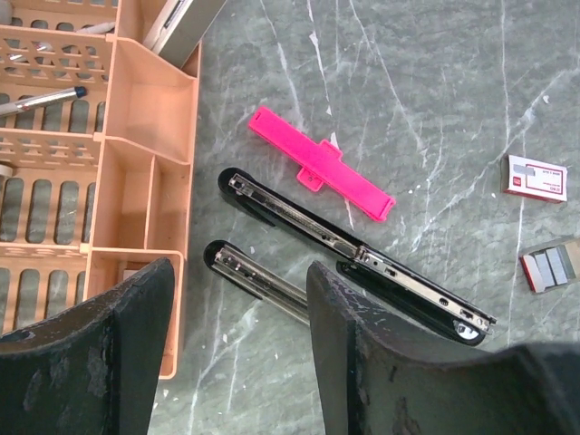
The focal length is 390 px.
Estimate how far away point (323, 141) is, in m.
0.38
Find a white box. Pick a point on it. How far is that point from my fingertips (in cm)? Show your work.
Where the fingertips would meet: at (239, 266), depth: about 14.9 cm
White box: at (532, 178), depth: about 40.6 cm
Ahead = object depth - fingertip depth = 40.6 - 14.9 = 25.7 cm
Right of the fingertips: about 29.6 cm
Down from the fingertips: about -6.0 cm
Distance = sqrt(ahead^2 + right^2 + down^2) = sqrt(25.7^2 + 29.6^2 + (-6.0)^2) = 39.7 cm
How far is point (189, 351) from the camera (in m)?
0.34
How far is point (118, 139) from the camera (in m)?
0.28
